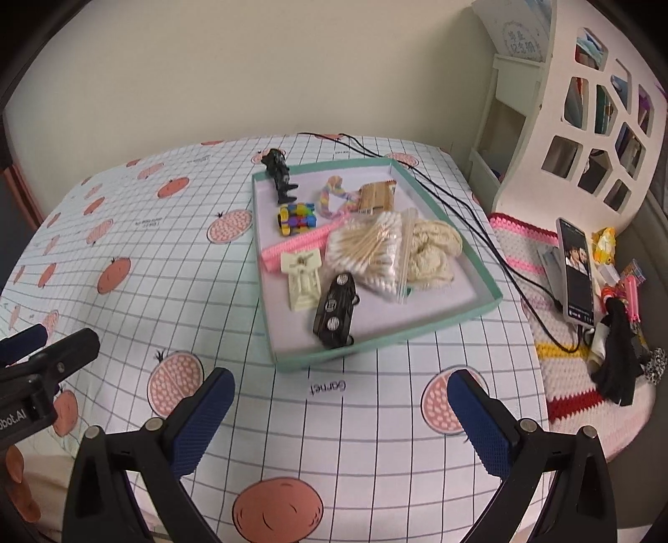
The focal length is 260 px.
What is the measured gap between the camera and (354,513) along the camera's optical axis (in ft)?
0.47

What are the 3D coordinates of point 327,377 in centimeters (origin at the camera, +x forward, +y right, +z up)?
(20.8, -0.9, -6.9)

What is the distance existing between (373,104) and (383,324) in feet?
1.70

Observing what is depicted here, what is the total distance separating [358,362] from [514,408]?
16.4cm

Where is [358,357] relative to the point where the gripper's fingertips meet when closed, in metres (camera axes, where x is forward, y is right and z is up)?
(0.089, 0.017, -0.018)

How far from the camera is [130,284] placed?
256mm

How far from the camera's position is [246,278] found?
26.4 cm

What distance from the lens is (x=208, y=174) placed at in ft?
1.32

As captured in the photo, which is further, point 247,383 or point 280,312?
point 280,312

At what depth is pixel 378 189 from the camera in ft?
1.03

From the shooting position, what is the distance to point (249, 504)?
0.461ft

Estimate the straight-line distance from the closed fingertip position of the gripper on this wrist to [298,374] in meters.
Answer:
0.09

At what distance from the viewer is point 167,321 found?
23.0 centimetres

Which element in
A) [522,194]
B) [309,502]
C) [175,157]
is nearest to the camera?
[309,502]

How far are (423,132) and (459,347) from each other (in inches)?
21.08

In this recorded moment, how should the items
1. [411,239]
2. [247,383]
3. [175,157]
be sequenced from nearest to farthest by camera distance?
[247,383]
[411,239]
[175,157]

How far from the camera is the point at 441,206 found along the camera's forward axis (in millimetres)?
353

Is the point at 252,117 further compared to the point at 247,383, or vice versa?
the point at 252,117

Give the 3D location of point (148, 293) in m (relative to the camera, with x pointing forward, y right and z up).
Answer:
(0.248, -0.230, 0.001)

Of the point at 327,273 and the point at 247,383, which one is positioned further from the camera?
the point at 327,273

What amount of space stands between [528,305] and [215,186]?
501mm

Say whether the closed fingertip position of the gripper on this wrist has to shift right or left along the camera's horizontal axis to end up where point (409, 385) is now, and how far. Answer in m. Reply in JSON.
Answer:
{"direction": "right", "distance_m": 0.059}

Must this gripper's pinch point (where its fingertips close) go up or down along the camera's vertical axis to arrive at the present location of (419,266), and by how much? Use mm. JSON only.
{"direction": "up", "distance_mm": 63}

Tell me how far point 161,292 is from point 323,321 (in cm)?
20.2

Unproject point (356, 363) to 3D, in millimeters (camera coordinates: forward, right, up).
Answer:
(215, 16, -59)

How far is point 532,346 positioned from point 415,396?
157 millimetres

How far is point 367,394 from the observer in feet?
0.66
